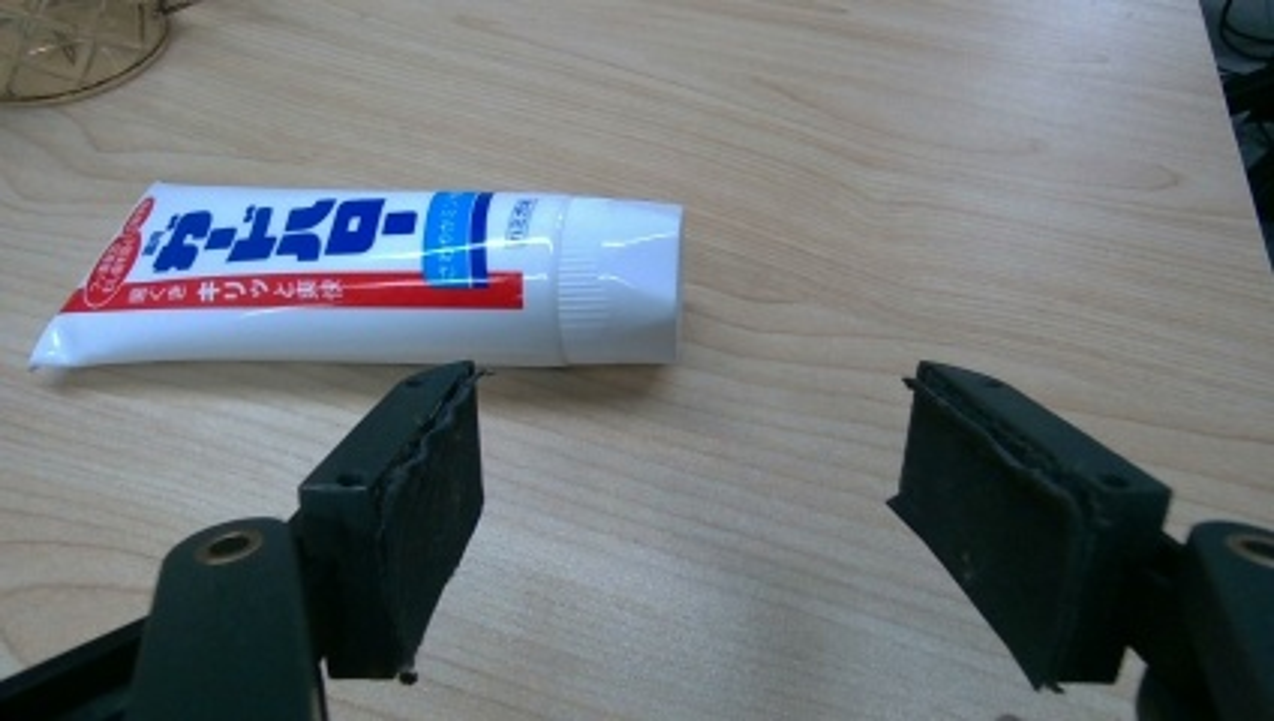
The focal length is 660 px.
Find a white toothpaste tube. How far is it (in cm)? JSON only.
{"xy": [244, 274], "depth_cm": 14.6}
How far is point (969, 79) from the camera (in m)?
0.234
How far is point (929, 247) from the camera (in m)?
0.188
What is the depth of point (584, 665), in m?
0.127
